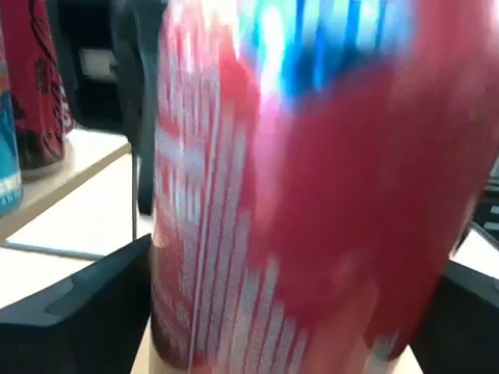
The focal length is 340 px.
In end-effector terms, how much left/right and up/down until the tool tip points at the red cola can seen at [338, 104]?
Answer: right by 0.00 m, then up by 0.05 m
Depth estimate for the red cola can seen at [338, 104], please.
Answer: approx. 0.05 m
